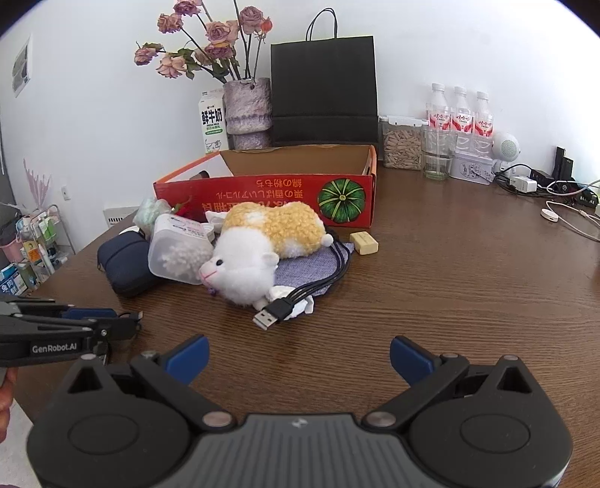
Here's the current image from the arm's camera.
What distance separates the grey cloth pouch @ 311,265 from the camera? Report lengths in inches. 10.9in
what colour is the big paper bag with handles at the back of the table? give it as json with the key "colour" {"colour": "black"}
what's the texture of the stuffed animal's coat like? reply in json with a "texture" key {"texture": "fluffy"}
How much farther from the viewer is the small yellow block @ 363,242 than point 355,389? Report lengths in inches. 5.0in
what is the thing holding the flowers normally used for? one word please displaying
